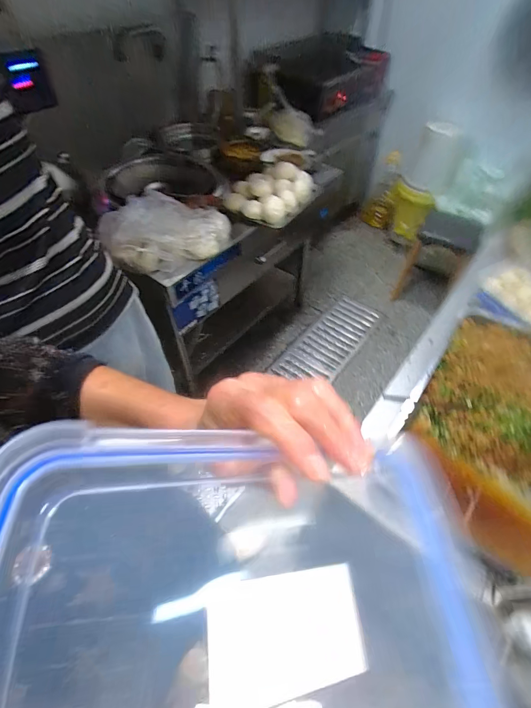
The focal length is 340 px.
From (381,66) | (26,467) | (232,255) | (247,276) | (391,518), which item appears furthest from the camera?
(381,66)

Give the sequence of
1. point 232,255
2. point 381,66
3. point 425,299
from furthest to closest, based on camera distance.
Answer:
point 425,299 > point 381,66 > point 232,255

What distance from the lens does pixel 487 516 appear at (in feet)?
1.900

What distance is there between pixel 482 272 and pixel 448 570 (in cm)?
72.7

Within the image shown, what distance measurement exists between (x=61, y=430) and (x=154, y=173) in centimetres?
135.4

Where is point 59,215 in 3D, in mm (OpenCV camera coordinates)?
(-334, -224, 549)

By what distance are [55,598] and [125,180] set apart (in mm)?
1360

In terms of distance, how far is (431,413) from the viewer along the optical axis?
67.0 centimetres

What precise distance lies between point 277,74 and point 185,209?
1008 mm

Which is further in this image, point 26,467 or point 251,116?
point 251,116

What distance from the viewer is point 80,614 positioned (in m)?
0.200

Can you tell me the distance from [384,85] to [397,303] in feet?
3.570

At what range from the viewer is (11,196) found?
470 millimetres

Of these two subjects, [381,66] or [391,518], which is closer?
[391,518]

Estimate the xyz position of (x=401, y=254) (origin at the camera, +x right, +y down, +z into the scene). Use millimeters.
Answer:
(841, -620, 2098)

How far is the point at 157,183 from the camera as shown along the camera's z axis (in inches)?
48.98

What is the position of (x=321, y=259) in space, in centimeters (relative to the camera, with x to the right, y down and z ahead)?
(32.4, -54.2, 194.8)

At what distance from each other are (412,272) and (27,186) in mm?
1986

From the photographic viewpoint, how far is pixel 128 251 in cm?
88.0

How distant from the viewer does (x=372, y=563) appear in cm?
56.8

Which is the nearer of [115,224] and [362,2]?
[115,224]

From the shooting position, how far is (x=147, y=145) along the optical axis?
137.3 centimetres

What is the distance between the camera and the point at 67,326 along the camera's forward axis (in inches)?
23.29
